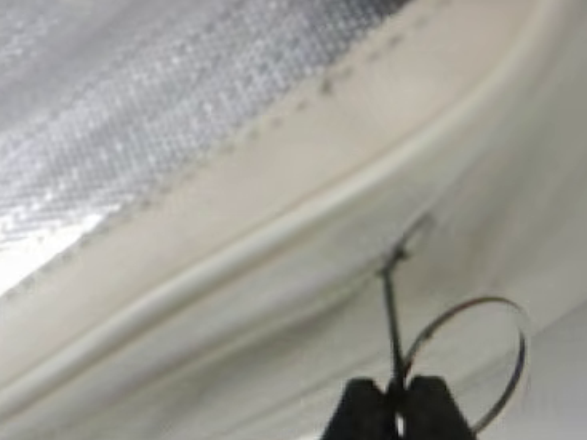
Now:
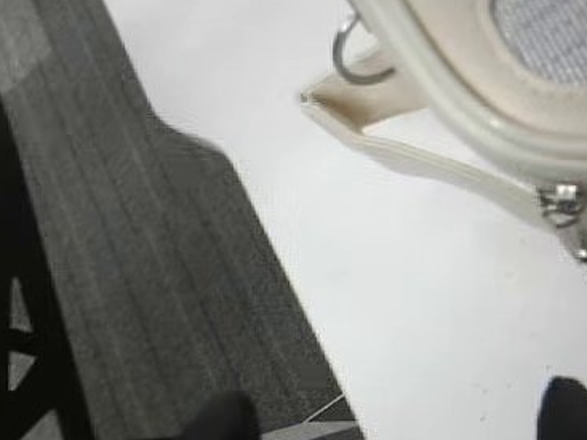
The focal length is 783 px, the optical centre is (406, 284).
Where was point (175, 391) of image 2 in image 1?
hidden
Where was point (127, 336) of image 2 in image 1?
hidden
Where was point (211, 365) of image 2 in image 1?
hidden
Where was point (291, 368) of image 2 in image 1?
hidden
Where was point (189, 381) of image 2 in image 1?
hidden
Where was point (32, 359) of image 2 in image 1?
out of view
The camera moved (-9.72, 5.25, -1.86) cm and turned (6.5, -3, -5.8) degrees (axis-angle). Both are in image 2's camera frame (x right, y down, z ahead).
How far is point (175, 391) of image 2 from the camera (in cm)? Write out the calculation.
In image 1: hidden, so can't triangulate
Depth by eye ≈ 130.1 cm
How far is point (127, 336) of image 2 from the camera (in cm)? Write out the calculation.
In image 1: hidden, so can't triangulate
Depth by eye ≈ 137.2 cm
